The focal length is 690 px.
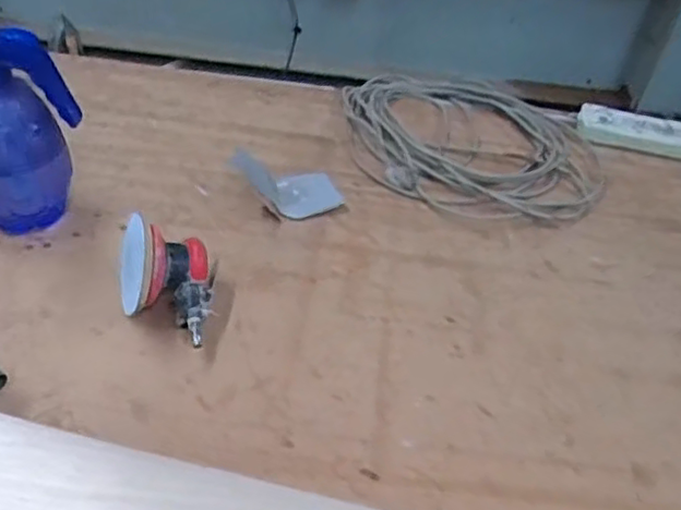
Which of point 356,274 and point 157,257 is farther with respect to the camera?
point 356,274

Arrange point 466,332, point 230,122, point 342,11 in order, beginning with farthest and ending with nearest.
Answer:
point 342,11
point 230,122
point 466,332

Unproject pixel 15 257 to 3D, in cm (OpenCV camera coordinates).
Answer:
(-40.4, 0.3, 86.4)

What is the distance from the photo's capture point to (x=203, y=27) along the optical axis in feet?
8.50

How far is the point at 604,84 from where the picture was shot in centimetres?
249.4

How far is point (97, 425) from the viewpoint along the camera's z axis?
0.71m

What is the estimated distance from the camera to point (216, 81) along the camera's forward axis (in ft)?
3.96

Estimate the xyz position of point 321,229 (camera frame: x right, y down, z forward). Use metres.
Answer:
(-0.026, -0.035, 0.957)

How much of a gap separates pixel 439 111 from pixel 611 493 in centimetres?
69.8

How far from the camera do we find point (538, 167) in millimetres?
1089

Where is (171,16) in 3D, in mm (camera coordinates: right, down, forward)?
(-627, -887, 2583)

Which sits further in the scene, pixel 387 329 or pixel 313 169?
pixel 313 169

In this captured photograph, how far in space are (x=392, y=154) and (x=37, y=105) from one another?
50.0 centimetres

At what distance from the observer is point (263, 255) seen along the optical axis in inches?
35.34

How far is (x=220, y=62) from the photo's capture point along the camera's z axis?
266.1cm

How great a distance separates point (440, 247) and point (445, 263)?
0.099ft

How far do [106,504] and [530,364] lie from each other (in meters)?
0.49

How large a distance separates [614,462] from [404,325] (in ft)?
0.90

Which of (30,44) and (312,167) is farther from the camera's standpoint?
(312,167)

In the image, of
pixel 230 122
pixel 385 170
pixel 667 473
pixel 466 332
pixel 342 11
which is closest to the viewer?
pixel 667 473

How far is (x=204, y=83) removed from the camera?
3.959 feet

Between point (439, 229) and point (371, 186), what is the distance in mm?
124

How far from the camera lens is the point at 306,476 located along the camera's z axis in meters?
0.67
